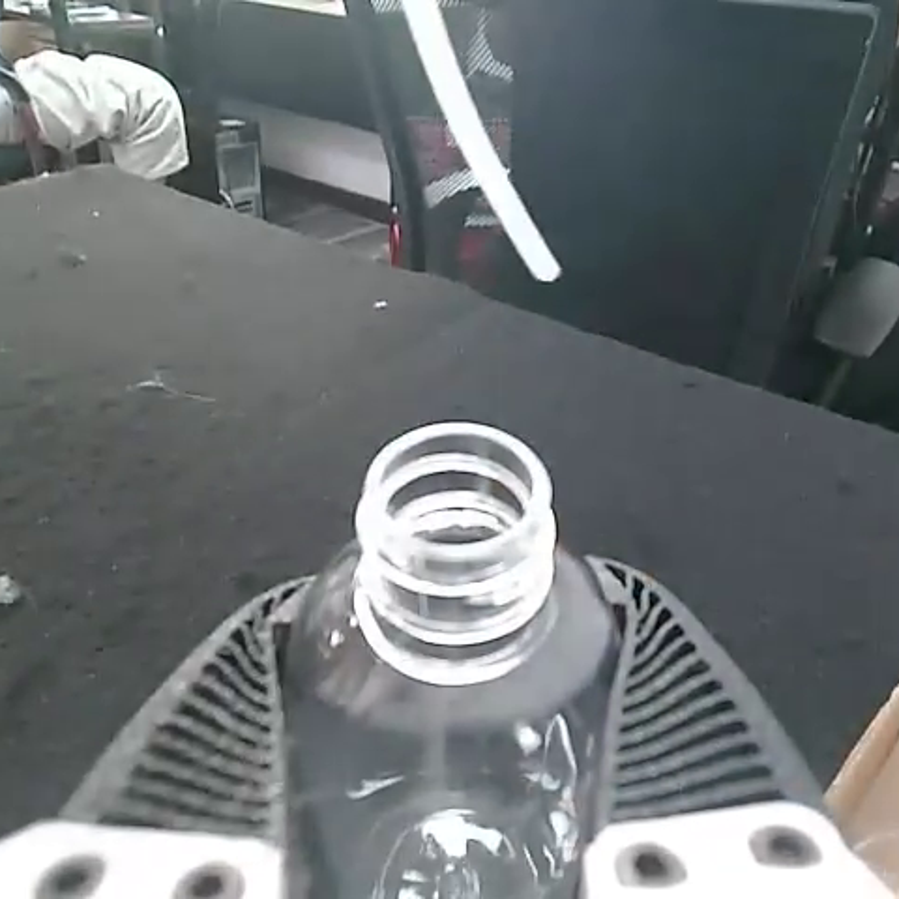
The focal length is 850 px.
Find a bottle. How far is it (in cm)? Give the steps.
Location: (456, 645)
Edges: (287, 661), (617, 661)
Size in the image = 617 − 287 = 330 px
Actual size ≈ 4.2 cm
Distance from the camera = focal length × actual size ÷ size in the image = 850 × 4.2 ÷ 330 = 10.8 cm
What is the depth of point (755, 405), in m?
0.406
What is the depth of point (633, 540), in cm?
32.3
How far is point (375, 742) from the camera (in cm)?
10.1
